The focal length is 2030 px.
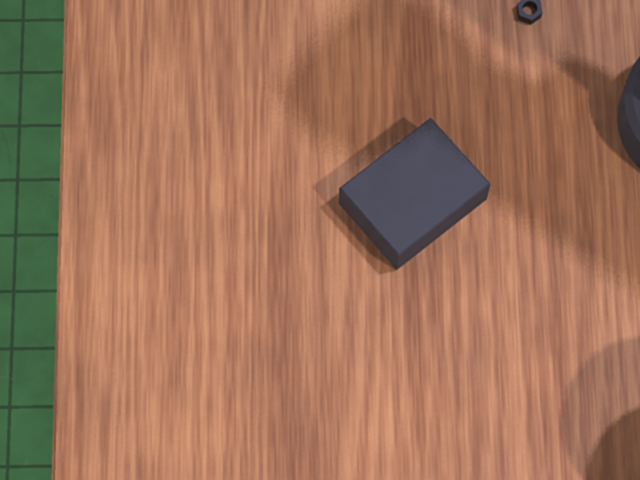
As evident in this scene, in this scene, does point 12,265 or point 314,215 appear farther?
point 12,265

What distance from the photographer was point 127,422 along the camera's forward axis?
1.049 metres

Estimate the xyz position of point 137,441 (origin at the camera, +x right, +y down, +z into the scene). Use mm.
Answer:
(-94, 104, 1046)

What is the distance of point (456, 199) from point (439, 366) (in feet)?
0.288

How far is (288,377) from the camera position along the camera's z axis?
1.057m

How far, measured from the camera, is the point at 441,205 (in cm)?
106.1

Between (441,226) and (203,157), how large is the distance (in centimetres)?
13.5

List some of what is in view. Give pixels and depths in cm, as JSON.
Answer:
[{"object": "box", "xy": [413, 193], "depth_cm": 106.3}]

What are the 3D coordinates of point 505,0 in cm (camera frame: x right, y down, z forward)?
(10.3, -13.3, 112.7)

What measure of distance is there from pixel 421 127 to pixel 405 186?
0.113ft

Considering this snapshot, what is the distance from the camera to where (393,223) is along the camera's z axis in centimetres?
105.8

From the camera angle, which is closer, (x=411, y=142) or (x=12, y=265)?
(x=411, y=142)

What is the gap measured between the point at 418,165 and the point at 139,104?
0.520ft

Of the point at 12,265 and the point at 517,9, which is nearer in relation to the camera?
the point at 517,9

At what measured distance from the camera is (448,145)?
42.20 inches

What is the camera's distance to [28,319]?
68.53 inches

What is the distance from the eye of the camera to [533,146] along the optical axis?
109.9cm

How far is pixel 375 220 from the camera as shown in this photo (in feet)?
3.472
